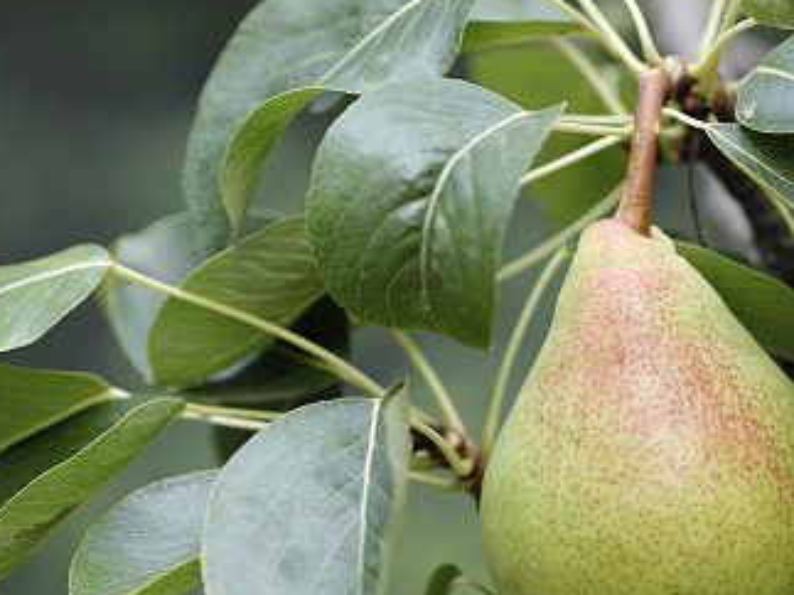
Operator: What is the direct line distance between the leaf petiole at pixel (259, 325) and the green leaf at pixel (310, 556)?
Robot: Approx. 0.104 meters.
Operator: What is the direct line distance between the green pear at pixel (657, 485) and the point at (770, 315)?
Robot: Approx. 0.075 meters.
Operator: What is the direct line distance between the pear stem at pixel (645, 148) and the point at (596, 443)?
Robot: Approx. 0.068 meters.
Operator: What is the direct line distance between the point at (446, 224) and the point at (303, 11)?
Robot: Approx. 0.092 meters.
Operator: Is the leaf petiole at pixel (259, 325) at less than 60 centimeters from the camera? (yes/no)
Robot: Yes.
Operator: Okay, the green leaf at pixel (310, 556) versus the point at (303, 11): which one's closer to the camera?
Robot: The green leaf at pixel (310, 556).
